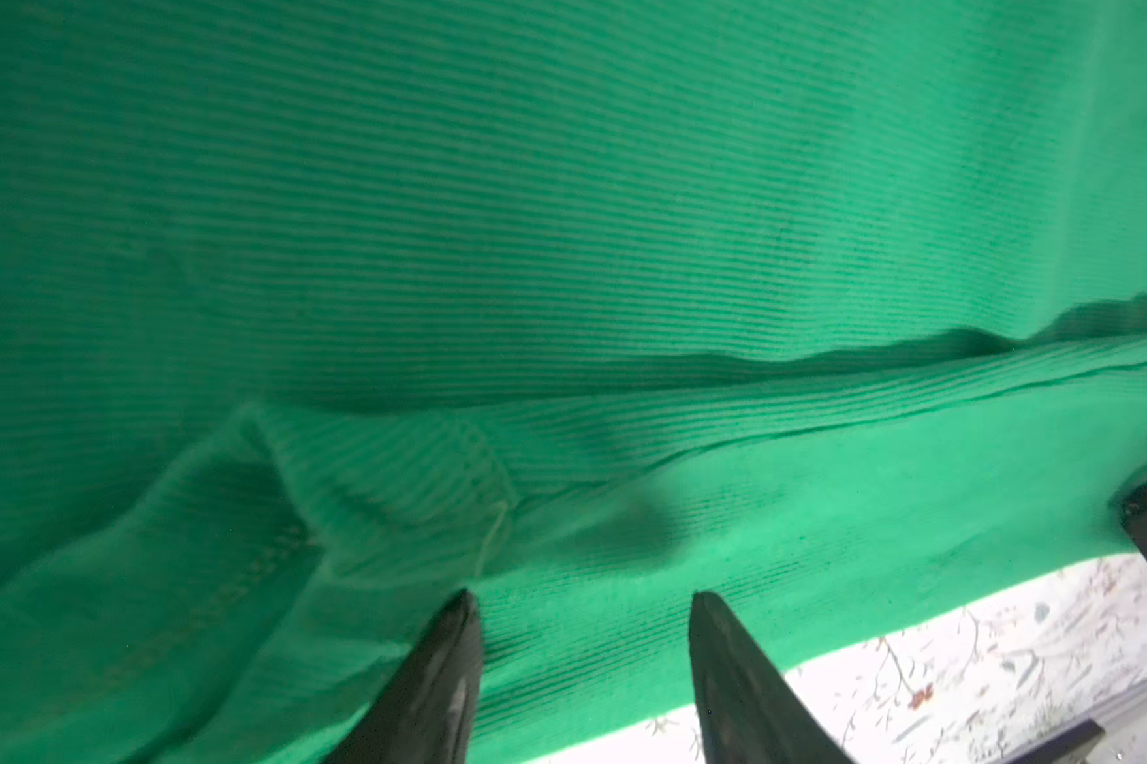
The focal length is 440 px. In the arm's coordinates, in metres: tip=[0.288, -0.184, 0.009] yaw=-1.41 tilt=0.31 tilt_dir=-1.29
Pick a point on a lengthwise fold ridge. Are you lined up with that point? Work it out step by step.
Lengthwise fold ridge: pixel (746, 400)
Going straight down, the gripper lands at: (577, 596)
Offset right in the picture ≈ 0.036 m
Offset up in the picture ≈ 0.043 m
Picture right, in the arm's axes = (cos(yaw), sin(yaw)) = (cos(-1.41), sin(-1.41)) = (0.160, -0.987)
Picture up, in the arm's axes = (-sin(yaw), cos(yaw)) = (0.987, 0.160)
Move = offset right × picture right + offset up × picture up = 0.036 × (0.160, -0.987) + 0.043 × (0.987, 0.160) = (0.048, -0.029) m
Goal = tip + move = (0.288, -0.184) + (0.048, -0.029) = (0.336, -0.213) m
Distance to move = √(0.048² + (-0.029)²) = 0.056 m
Lined up (within 0.02 m)? 0.056 ≥ 0.02, so no
